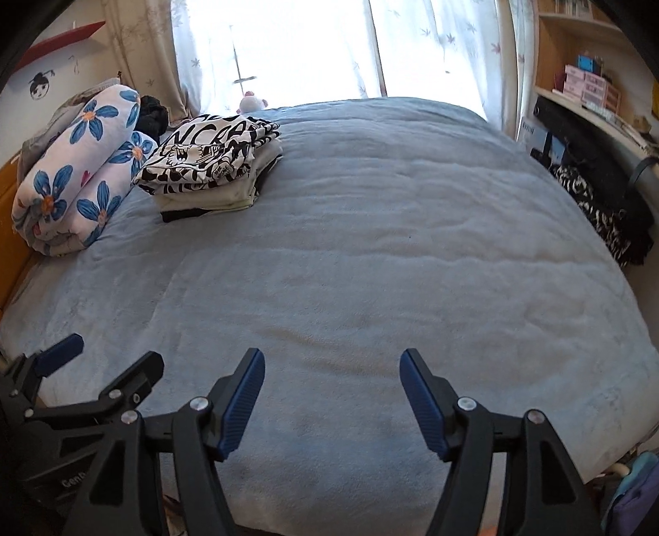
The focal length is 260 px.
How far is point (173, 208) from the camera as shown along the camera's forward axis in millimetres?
452

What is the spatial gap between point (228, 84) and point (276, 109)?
0.45 m

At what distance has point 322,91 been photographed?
43.19 inches

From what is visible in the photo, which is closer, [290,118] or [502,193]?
[502,193]

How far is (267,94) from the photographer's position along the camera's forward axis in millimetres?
1138

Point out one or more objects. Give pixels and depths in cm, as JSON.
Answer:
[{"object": "small plush toy", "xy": [249, 102], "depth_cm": 112.3}]

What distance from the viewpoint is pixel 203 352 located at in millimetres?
239

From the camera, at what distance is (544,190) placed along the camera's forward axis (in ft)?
1.23

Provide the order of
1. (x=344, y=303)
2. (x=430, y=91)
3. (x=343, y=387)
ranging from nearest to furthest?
(x=343, y=387), (x=344, y=303), (x=430, y=91)

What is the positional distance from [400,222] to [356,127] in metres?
0.43

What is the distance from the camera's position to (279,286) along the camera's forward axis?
288 mm

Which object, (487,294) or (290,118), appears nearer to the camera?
(487,294)

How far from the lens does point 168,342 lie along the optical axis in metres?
0.25

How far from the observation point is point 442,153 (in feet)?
1.62

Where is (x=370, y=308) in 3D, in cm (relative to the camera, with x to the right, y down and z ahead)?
(4.1, 4.0, 25.1)

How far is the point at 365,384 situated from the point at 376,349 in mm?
34

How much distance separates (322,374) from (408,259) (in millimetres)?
160

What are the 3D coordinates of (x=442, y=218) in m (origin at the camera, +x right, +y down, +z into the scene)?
(0.159, -0.072, 0.336)
